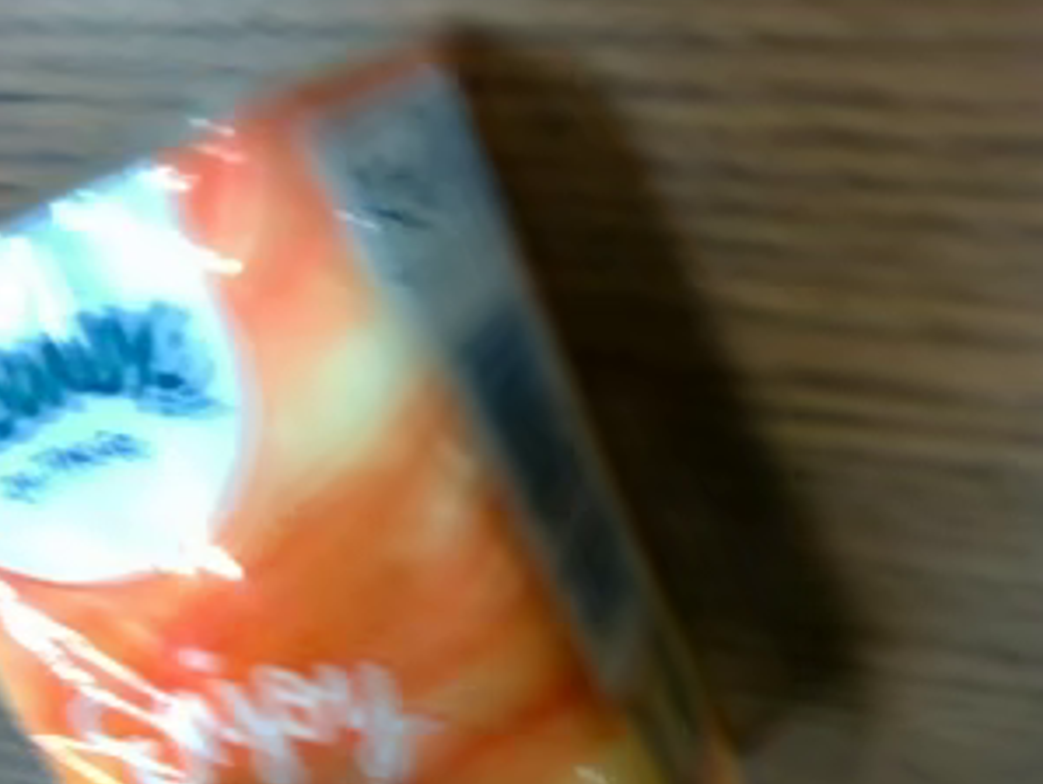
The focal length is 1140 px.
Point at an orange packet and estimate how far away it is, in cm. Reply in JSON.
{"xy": [201, 428], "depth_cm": 7.8}
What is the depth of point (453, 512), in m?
0.078
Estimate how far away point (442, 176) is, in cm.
8.2
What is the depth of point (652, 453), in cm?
10.0
